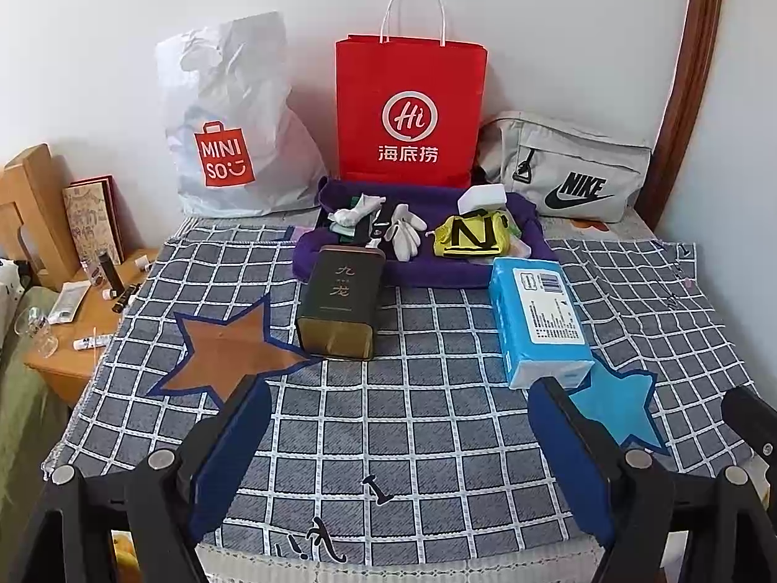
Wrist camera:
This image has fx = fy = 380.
If this photo were mirrored by mistake, on which side of the yellow pouch would the brown star appear, right or left? Format: JSON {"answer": "right"}
If a grasp were aimed at the exact centre of this view, on which side of the grey Nike bag at <574, 171> would the gripper close, right or left? Format: JSON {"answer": "left"}
Reading the scene right to left like a line of text, which comes first, the brown star or the blue tissue pack? Format: JSON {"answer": "the blue tissue pack"}
